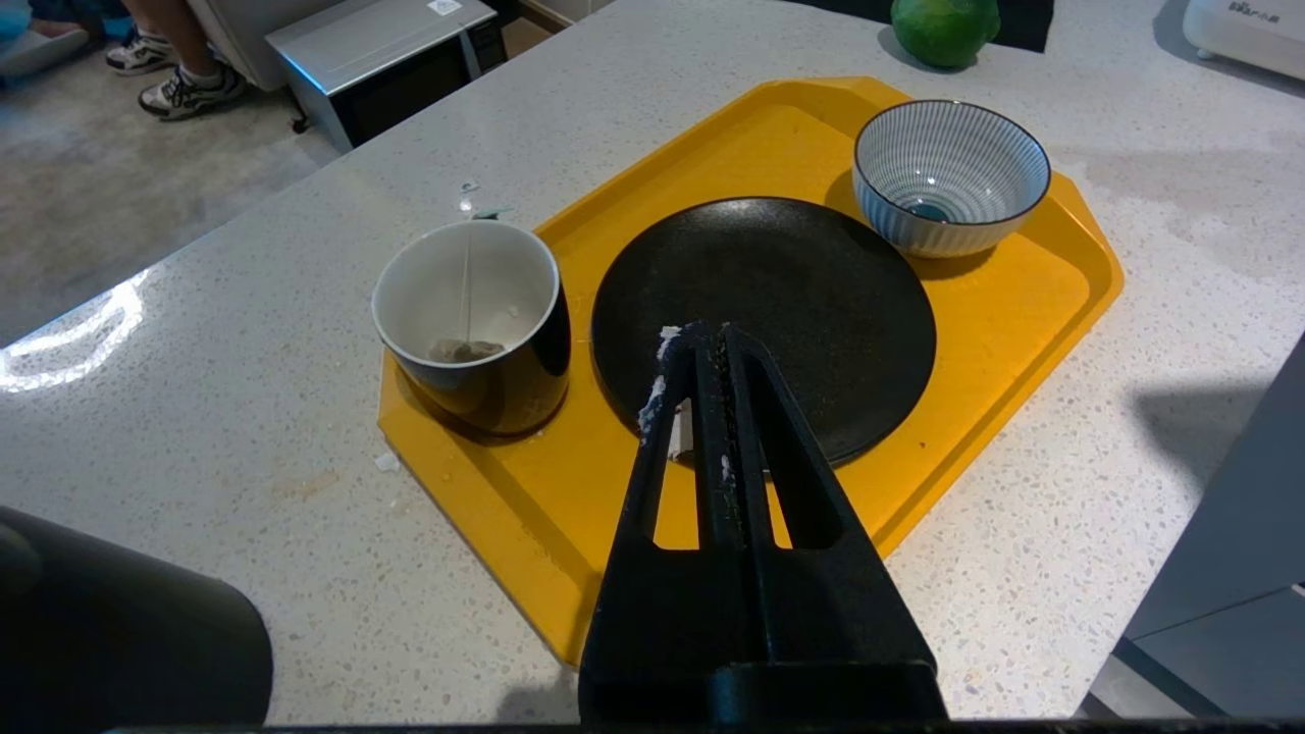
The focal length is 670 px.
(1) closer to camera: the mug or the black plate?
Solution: The mug is closer.
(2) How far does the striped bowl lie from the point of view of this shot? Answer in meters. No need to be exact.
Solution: About 0.45 m from the camera.
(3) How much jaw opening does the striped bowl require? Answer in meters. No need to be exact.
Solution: 0.12 m or so.
